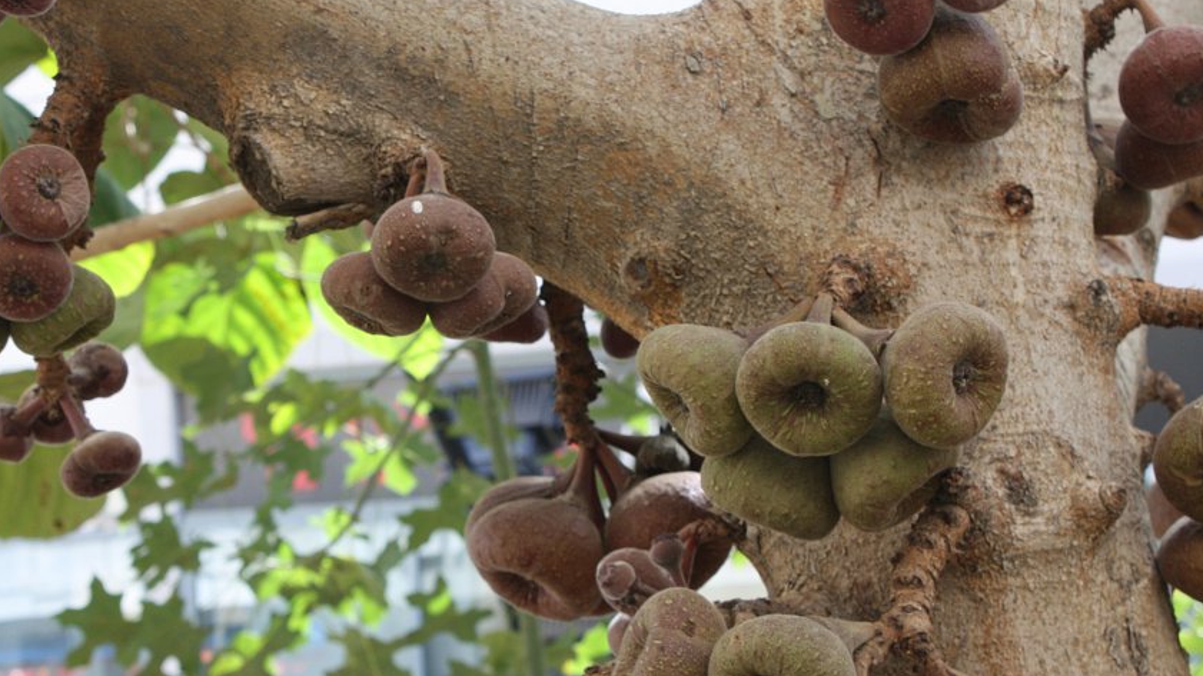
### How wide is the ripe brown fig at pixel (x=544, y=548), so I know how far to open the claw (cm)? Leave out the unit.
4.5

